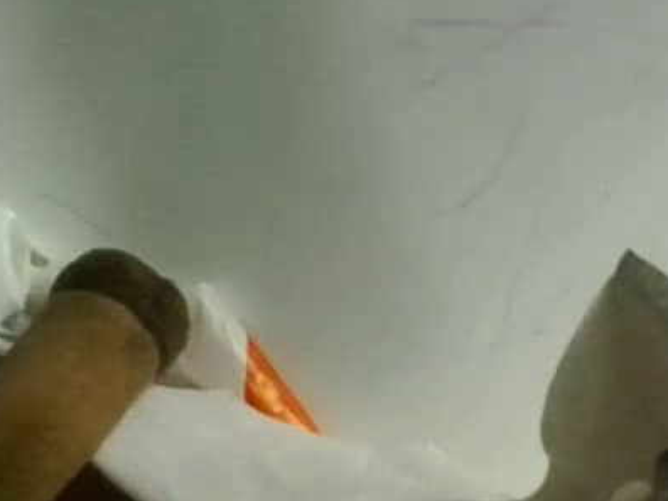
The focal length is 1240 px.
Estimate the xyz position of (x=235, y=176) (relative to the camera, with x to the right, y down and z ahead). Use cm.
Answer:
(-2.3, -1.8, 31.3)

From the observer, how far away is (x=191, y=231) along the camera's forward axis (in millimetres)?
319

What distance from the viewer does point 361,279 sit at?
30.2cm

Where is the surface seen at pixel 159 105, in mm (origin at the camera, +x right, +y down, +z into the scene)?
(-42, -35, 321)

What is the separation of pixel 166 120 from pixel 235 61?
0.024 meters

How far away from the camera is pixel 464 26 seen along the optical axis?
0.288m

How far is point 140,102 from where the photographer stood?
32.3 cm

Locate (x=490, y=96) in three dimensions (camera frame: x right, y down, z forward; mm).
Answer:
(36, -35, 286)

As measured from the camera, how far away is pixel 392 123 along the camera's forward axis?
0.296 metres

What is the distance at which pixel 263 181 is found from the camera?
31.1 centimetres

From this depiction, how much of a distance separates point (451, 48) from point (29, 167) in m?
0.117

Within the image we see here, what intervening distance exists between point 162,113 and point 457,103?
0.077 metres

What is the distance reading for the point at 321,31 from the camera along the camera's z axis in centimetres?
30.2

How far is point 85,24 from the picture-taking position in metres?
0.327

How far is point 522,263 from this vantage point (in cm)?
28.5
